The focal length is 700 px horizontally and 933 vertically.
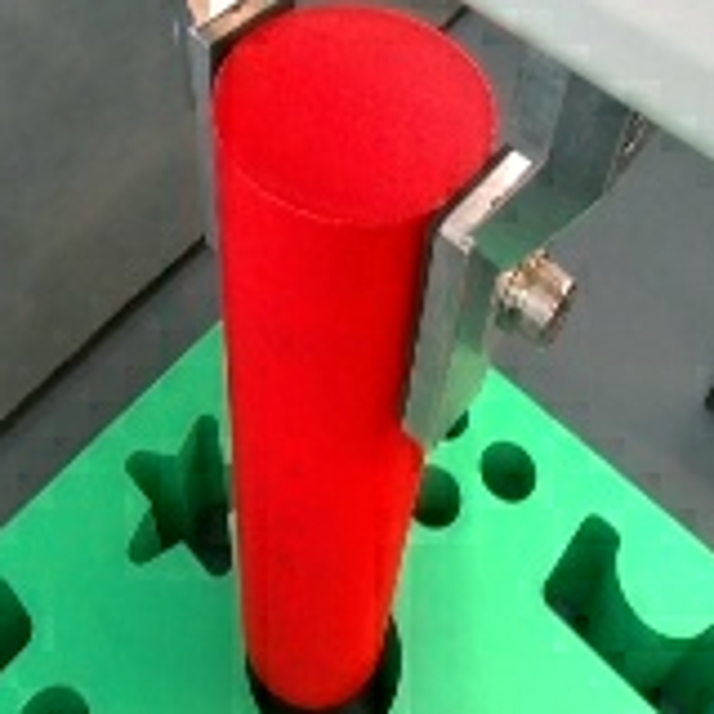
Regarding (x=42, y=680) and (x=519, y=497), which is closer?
(x=42, y=680)

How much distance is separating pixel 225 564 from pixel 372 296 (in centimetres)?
20.6

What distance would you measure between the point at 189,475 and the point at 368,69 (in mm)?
187

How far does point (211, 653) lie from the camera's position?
231 mm

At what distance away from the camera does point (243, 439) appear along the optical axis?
155 millimetres

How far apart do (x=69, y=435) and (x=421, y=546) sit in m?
0.183

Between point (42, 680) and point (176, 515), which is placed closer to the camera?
point (42, 680)

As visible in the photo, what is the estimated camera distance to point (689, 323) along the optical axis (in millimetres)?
395

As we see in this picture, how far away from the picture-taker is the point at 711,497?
339 millimetres

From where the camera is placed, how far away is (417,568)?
9.97 inches

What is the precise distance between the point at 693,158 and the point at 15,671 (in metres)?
0.446

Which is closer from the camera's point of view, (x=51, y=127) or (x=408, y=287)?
(x=408, y=287)

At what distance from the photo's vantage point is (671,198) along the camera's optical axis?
44.8 centimetres

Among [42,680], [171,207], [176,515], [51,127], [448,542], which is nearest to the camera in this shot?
[42,680]

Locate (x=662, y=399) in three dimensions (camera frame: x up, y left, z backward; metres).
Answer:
(-0.017, -0.154, -0.367)

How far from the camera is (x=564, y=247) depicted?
16.58 inches

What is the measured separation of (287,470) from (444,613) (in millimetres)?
118

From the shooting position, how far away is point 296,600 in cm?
17.7

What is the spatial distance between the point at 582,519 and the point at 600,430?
3.71 inches

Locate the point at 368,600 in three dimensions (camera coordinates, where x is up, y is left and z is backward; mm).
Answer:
(-49, -3, -184)

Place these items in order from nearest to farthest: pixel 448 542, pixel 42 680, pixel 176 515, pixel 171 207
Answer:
1. pixel 42 680
2. pixel 448 542
3. pixel 176 515
4. pixel 171 207

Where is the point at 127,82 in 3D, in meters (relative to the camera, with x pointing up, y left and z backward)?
(0.111, 0.124, -0.377)

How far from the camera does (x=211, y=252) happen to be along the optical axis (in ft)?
1.321
